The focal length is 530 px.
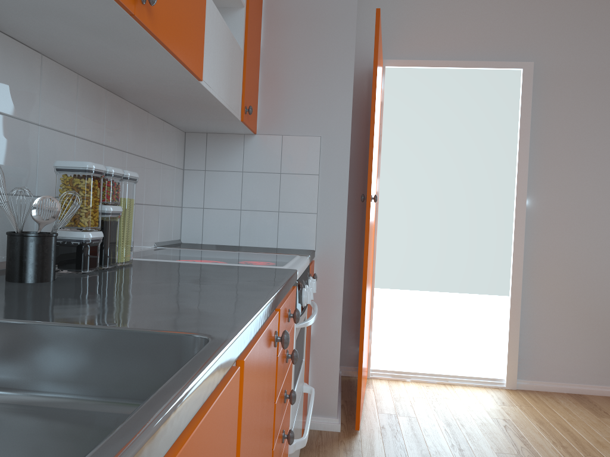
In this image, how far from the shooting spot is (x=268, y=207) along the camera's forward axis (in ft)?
8.43

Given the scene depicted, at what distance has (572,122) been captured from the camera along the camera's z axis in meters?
3.30

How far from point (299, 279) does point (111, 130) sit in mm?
817

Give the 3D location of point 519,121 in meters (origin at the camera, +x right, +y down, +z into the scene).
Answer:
(1.44, -0.63, 3.30)

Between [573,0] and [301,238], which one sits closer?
[301,238]

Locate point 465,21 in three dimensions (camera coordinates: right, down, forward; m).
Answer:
(1.12, -1.28, 3.36)

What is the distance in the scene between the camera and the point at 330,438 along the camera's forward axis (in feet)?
8.02

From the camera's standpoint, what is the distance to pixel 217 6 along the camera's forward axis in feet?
7.21

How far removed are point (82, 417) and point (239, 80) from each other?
1709mm

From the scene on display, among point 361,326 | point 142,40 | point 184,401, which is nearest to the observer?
point 184,401

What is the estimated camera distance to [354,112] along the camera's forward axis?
344cm

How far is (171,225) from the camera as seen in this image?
247 centimetres

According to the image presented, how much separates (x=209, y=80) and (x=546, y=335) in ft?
8.99

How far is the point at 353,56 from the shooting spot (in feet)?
8.29

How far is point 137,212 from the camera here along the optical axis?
6.77 ft

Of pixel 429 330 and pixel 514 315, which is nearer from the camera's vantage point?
pixel 514 315

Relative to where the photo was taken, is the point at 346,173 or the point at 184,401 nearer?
the point at 184,401

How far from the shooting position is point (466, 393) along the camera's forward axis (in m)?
3.19

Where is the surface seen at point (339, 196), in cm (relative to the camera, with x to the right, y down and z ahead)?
(24, -13, 254)

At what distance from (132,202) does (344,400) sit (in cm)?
197

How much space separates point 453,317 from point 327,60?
10475 millimetres

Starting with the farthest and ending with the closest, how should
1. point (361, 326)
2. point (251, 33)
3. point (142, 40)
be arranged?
point (361, 326) → point (251, 33) → point (142, 40)

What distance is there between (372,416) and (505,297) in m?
14.3
